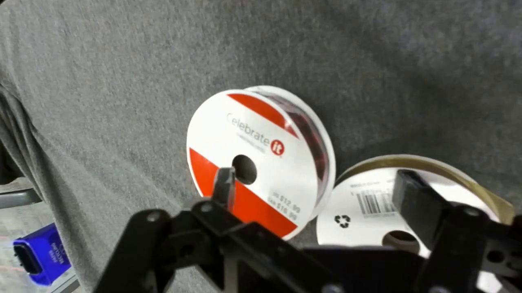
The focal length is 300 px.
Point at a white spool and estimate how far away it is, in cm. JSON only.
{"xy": [243, 126], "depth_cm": 17.3}
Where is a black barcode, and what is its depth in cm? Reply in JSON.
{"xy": [374, 200], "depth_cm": 17.3}
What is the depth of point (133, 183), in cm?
29.1
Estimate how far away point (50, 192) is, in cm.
34.7
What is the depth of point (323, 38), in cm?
17.3
